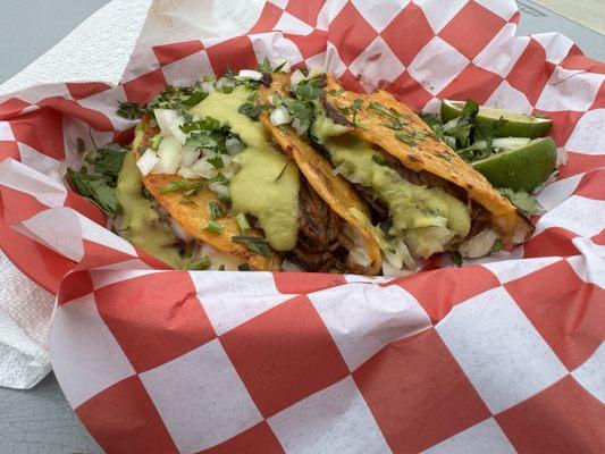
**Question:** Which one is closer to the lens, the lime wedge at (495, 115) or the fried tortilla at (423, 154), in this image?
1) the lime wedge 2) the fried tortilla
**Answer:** 2)

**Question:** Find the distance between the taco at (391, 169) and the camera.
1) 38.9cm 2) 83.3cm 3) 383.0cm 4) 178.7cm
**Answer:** 1)

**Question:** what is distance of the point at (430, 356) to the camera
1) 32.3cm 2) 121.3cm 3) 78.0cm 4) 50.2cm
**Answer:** 1)

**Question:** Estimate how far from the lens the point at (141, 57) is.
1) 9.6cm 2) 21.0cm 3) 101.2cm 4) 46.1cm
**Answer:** 4)

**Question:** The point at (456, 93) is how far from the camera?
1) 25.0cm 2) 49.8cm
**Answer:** 2)

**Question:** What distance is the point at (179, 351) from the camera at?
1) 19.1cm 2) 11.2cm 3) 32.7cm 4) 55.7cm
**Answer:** 3)

